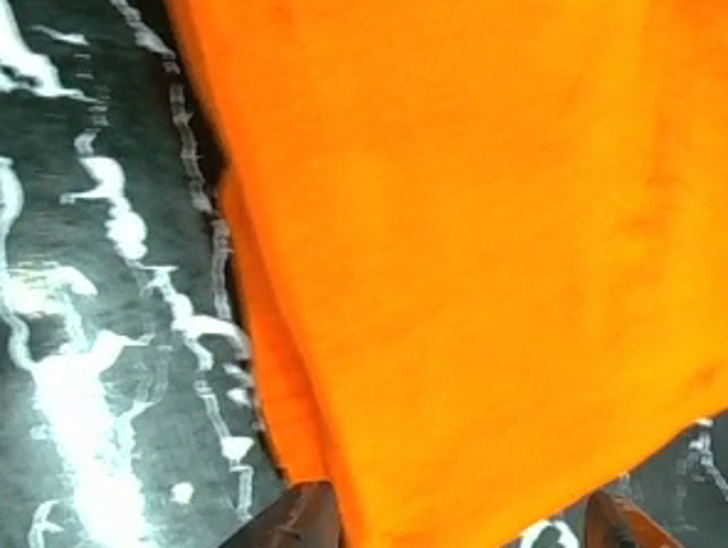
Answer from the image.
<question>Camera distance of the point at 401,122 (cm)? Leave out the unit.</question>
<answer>28.3</answer>
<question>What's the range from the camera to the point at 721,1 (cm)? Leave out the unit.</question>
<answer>34.4</answer>
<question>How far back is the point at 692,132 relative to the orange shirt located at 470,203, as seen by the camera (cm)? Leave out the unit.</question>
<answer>4.8</answer>
